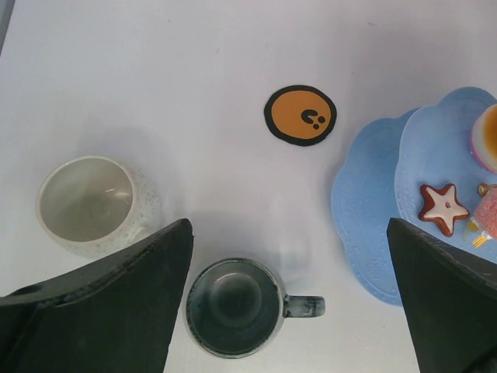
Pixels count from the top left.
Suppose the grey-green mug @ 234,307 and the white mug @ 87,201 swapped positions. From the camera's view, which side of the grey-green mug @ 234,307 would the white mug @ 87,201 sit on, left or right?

right

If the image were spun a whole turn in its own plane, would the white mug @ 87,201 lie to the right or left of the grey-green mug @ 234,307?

left

